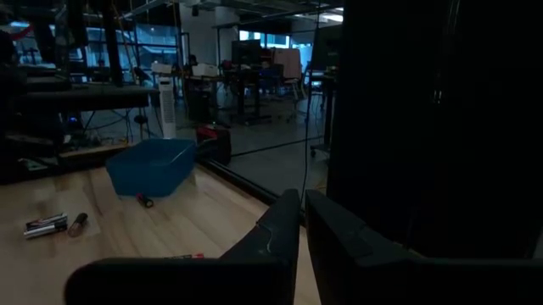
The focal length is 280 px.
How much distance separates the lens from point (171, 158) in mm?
675

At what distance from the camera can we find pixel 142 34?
13.813ft

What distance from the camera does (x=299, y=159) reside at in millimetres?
3161

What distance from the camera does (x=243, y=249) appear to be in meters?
0.06

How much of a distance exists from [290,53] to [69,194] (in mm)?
4674

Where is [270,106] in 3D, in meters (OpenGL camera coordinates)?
(-0.076, 0.886, -5.145)

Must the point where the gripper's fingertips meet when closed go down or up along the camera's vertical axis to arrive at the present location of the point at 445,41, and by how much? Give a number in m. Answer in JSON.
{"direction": "up", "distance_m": 0.319}

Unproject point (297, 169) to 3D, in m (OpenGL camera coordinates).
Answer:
(0.242, -0.161, -2.896)

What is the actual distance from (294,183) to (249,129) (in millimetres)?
2159

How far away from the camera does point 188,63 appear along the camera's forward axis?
464.2 centimetres

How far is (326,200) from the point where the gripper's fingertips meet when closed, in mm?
18

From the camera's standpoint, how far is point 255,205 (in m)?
0.50

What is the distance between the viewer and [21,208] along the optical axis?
0.47 meters

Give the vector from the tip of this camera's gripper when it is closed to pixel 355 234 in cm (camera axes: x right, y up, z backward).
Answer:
(1.0, -0.2, 4.1)

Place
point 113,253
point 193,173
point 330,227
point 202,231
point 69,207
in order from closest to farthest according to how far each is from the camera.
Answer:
1. point 330,227
2. point 113,253
3. point 202,231
4. point 69,207
5. point 193,173

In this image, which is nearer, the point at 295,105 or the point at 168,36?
the point at 168,36

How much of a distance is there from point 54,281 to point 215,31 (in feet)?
16.68

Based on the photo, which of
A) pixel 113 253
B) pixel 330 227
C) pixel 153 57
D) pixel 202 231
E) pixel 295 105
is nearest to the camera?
pixel 330 227

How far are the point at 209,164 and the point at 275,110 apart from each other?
177.01 inches

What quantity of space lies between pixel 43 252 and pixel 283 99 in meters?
5.01

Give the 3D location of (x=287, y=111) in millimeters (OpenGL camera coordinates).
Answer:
(238, 781, -5085)

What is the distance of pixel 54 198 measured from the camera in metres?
0.51

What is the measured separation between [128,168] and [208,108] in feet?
13.49

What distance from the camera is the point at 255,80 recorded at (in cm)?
462.7

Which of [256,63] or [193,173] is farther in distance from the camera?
[256,63]

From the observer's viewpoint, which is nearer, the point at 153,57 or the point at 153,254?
the point at 153,254

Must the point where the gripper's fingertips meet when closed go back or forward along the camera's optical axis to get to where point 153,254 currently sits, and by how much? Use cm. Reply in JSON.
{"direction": "forward", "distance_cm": 25.6}
